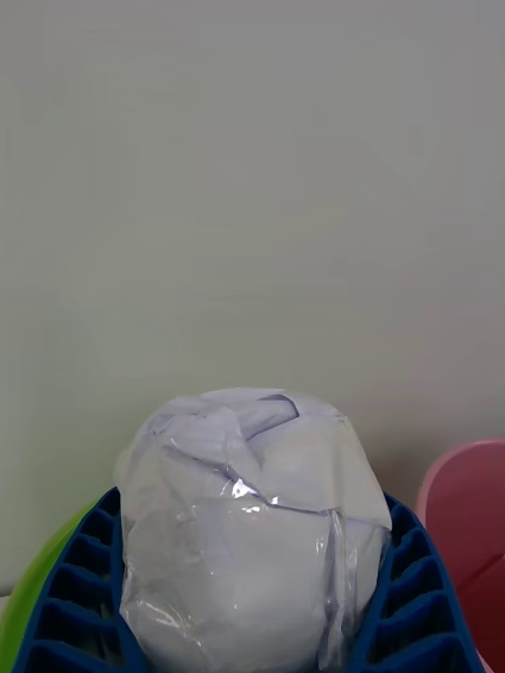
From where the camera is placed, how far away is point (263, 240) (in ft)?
0.749

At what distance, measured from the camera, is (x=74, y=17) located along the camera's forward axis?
16.1cm

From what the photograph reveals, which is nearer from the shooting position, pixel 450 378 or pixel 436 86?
pixel 436 86

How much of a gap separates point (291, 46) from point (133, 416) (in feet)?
0.675

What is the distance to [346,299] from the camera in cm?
26.3

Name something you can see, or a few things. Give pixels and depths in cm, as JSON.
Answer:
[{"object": "trash", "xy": [253, 533], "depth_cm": 8.8}]

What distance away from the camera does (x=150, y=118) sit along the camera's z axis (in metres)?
0.184

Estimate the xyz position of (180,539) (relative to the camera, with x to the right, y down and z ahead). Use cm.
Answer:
(-1.4, 3.9, 8.8)

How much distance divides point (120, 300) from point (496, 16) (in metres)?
0.201

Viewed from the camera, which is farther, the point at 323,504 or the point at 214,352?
the point at 214,352

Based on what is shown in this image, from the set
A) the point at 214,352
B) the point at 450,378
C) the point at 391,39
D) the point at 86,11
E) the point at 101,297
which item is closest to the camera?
the point at 86,11

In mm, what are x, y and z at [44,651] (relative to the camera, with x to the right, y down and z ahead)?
(-37, 56, 80)

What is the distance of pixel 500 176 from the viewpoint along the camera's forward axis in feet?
0.786

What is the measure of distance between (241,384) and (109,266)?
10.9 centimetres

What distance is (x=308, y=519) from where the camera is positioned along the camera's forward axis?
3.59 inches

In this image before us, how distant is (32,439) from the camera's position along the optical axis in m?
0.272

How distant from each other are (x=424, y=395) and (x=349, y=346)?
0.294 ft

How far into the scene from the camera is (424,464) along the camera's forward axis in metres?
0.401
